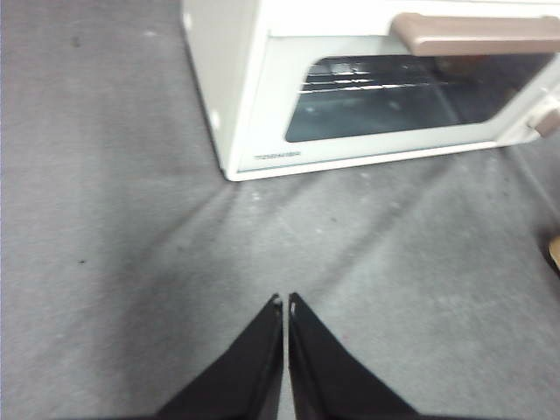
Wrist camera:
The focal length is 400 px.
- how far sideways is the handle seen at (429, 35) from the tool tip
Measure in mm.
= right by 80
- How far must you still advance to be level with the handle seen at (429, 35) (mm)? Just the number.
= 130
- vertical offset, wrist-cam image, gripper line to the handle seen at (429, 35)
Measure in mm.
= up by 85
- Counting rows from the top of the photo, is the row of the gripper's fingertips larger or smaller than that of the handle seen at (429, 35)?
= larger
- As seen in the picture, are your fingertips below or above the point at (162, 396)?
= above
